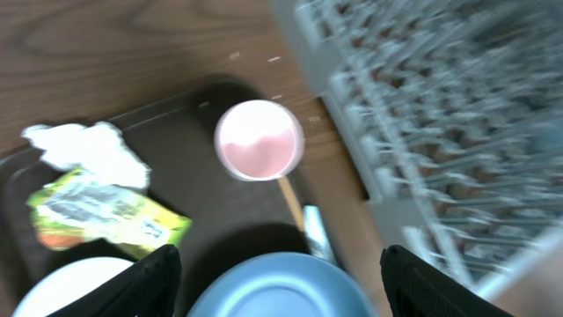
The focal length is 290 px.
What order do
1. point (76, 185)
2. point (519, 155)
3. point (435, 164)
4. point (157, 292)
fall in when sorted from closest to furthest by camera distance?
point (157, 292)
point (76, 185)
point (435, 164)
point (519, 155)

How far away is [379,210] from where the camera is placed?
33.9 centimetres

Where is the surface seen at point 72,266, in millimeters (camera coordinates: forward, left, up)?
(239, 179, -91)

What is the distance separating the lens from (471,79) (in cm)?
43.9

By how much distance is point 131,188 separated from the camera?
291 millimetres

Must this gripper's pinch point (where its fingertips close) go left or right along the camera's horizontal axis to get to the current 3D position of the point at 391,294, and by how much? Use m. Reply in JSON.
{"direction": "right", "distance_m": 0.037}

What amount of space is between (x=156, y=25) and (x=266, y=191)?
0.246 metres

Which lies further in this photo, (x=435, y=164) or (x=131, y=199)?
(x=435, y=164)

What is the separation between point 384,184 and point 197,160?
0.213 metres

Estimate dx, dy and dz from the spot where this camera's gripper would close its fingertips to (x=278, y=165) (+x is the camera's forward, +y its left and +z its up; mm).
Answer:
(175, 4, 28)

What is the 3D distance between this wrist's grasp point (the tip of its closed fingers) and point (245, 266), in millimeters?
194

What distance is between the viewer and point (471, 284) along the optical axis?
14.33 inches

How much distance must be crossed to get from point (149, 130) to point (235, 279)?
18.7cm

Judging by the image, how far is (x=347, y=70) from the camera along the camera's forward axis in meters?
0.308

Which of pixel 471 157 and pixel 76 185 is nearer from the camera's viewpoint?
pixel 76 185

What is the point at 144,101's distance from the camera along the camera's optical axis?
1.075 ft

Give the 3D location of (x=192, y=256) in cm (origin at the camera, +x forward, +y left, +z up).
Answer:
(30.5, 9.8, -10.5)

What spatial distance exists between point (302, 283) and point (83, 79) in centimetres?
33.4

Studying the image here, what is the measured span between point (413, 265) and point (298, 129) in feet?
0.972

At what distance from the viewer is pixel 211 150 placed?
33.2 cm

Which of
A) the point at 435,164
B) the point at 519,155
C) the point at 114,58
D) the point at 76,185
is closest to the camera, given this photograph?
the point at 76,185

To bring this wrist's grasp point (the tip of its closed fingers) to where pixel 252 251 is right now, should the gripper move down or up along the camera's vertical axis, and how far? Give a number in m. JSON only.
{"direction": "down", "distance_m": 0.070}

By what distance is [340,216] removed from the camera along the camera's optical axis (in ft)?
1.166

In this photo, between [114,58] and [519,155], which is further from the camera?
[519,155]

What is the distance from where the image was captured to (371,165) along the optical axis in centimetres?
32.3

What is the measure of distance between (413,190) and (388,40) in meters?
0.245

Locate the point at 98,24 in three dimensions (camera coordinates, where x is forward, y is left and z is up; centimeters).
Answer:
(33.3, 21.9, 15.9)
